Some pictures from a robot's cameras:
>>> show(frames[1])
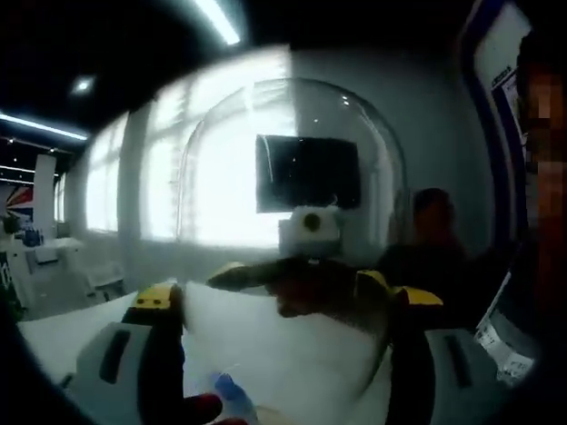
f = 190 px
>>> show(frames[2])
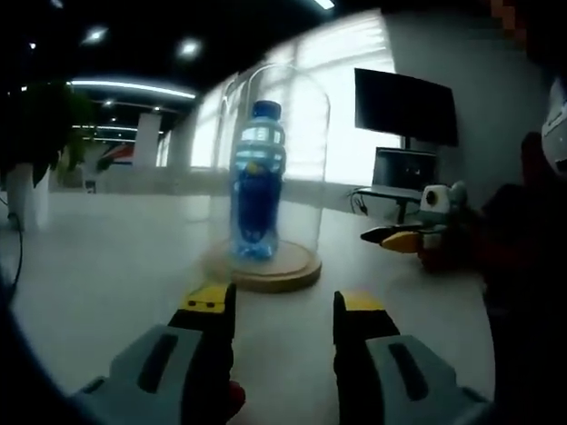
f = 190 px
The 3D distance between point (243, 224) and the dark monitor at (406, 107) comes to 1.03 m.
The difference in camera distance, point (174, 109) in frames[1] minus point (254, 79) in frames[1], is 0.28 m.
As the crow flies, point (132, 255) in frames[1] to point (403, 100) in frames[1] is 3.22 m.
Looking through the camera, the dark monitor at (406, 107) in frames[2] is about 0.75 m away.
